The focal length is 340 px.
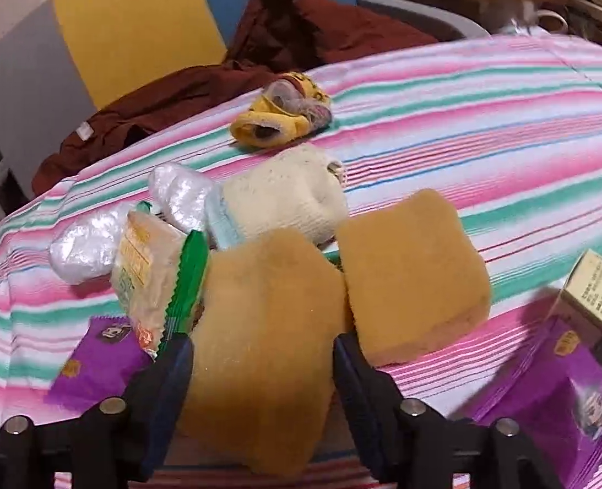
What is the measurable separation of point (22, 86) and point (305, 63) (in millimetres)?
793

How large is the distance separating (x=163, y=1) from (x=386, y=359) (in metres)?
0.904

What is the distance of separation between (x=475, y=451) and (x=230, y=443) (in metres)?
0.072

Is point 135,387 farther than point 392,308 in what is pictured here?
No

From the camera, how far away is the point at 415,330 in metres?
0.112

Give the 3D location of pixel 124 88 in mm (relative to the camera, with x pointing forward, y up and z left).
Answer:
(728, 415, 449)

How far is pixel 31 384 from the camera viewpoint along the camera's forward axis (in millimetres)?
151

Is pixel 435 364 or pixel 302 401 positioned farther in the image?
pixel 435 364

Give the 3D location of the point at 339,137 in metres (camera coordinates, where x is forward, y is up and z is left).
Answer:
(0.255, 0.083, -0.031)

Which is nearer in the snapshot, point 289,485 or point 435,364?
point 289,485

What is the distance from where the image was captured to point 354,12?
0.556 m

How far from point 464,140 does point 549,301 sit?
138 mm

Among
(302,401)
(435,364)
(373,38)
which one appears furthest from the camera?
(373,38)

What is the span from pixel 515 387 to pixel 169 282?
0.132 metres

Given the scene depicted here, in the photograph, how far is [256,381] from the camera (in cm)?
9.6

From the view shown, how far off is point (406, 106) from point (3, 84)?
42.20 inches

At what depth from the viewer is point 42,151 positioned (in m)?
0.750

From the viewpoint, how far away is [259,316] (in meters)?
0.104

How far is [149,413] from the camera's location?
0.230 ft

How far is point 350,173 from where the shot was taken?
8.82 inches

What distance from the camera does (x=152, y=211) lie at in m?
0.200

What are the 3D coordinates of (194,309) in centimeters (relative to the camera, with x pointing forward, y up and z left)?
(11.1, -2.3, 3.6)

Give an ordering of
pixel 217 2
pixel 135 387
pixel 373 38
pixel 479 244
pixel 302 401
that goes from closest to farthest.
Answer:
pixel 135 387
pixel 302 401
pixel 479 244
pixel 373 38
pixel 217 2
